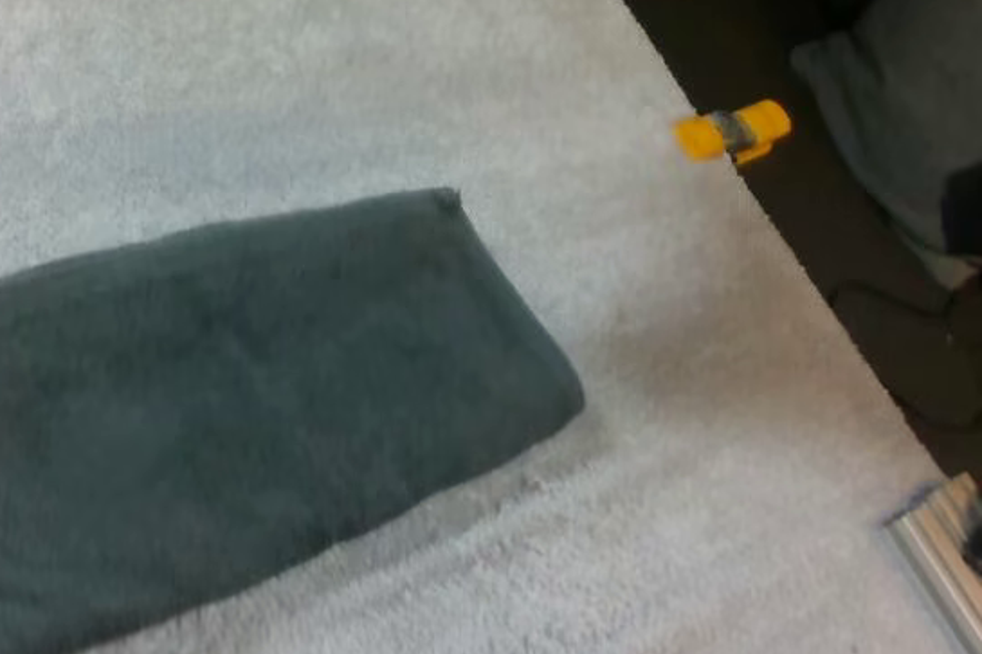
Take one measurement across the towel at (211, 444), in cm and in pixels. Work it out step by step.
Physical span ≈ 12.0 cm
Edge pixels: (138, 245), (261, 578)
Span in the image = √((261 − 138)² + (578 − 245)²) = 355 px
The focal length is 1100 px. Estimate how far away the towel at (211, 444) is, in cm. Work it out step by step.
Distance from the camera = focal length × physical span ÷ span in the image = 1100 × 12.0 ÷ 355 = 37.2 cm
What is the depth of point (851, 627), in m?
0.49
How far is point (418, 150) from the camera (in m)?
0.47
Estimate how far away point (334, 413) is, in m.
0.39
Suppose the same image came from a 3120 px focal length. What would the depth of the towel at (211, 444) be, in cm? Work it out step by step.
Distance from the camera = focal length × physical span ÷ span in the image = 3120 × 12.0 ÷ 355 = 105.5 cm
